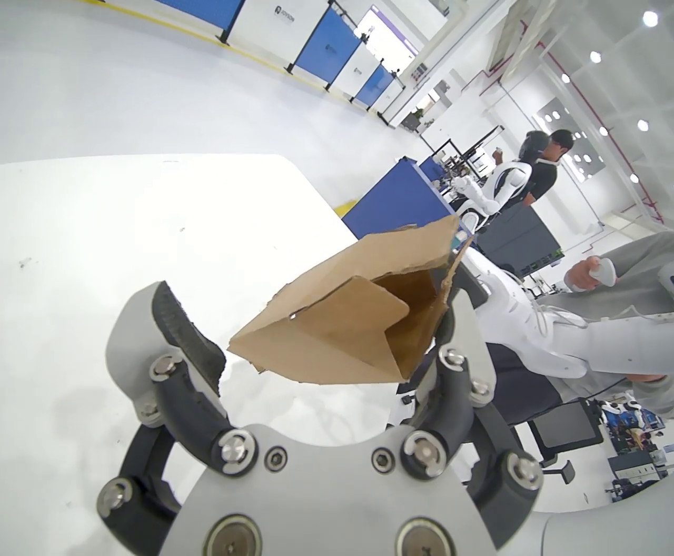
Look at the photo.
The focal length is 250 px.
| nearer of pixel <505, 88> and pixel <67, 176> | pixel <67, 176> |
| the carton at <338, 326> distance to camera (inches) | 4.6 |
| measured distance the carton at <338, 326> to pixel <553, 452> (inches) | 73.2 |
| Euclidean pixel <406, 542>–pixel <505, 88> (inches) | 311.8 |
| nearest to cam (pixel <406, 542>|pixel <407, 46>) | pixel <406, 542> |
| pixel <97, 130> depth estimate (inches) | 42.9 |
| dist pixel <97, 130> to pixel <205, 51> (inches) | 75.4 |
